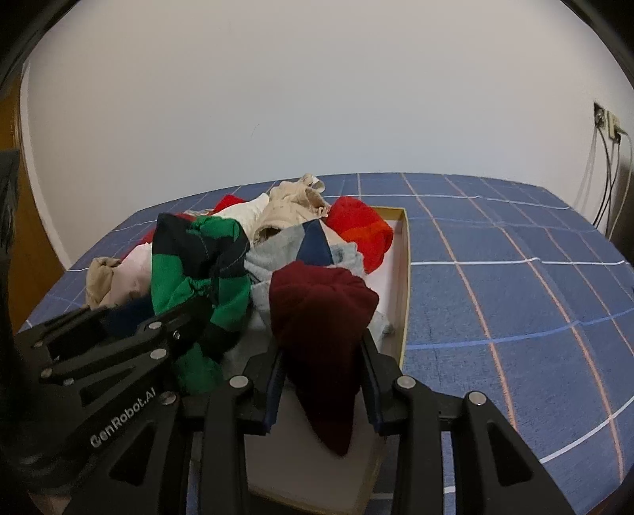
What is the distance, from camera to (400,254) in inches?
9.88

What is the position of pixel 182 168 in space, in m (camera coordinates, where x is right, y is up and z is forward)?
(-0.396, 0.292, 0.575)

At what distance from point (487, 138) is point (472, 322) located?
535 mm

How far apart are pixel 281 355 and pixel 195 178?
26.32 inches

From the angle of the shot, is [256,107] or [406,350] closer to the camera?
[406,350]

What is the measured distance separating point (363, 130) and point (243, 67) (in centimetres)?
33.3

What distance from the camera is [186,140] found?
0.530 m

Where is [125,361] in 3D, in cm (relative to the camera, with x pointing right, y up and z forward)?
(-7.7, -3.5, 6.9)

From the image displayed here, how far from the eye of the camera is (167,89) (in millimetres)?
432

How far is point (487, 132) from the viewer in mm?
427

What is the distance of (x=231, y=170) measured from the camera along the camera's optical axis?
575 mm

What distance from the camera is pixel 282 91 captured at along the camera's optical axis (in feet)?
1.475

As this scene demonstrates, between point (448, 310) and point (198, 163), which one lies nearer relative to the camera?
point (448, 310)

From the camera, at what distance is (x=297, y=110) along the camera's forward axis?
1.569 feet

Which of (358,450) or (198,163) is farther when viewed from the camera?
(198,163)

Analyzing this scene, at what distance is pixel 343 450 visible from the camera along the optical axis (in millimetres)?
105

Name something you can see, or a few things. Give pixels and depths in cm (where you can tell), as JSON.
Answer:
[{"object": "drawer", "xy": [405, 254]}, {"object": "blue checked tablecloth", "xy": [515, 254], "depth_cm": 23.2}]

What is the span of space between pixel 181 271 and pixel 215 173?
0.568 metres
